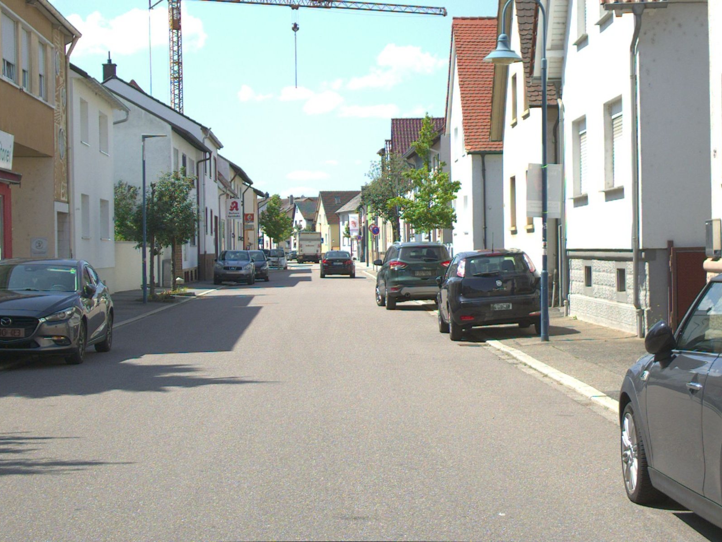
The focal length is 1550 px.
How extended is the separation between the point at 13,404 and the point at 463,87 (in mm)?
46542

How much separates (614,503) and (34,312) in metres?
12.8

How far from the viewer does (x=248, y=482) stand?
9.93m

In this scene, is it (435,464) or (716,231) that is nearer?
(435,464)

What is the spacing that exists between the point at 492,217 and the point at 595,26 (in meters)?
24.4

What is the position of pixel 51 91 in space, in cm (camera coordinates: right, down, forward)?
(-766, -442, 3814)

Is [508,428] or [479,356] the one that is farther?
[479,356]

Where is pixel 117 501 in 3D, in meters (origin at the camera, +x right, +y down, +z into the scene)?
(-1.47, 1.37, 9.28)

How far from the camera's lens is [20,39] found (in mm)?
34753

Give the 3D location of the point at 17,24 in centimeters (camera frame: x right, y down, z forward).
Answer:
(-772, -551, 3467)

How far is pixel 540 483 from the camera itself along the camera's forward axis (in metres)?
10.0

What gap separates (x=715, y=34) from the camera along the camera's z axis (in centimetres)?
2333

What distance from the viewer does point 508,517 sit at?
875 centimetres

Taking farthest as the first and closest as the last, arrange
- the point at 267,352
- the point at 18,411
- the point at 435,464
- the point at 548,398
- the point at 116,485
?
the point at 267,352 > the point at 548,398 > the point at 18,411 > the point at 435,464 > the point at 116,485

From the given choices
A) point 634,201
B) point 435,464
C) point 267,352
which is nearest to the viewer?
point 435,464

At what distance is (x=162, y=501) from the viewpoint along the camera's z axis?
9.14 metres

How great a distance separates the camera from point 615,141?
26811 millimetres

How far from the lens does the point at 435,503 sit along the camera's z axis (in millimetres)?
9157

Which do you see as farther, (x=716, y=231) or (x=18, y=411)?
(x=716, y=231)

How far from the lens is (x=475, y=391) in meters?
16.6

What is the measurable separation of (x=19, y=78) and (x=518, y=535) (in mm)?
27508

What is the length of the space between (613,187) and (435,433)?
15189 millimetres

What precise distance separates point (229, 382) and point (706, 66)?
32.6 ft
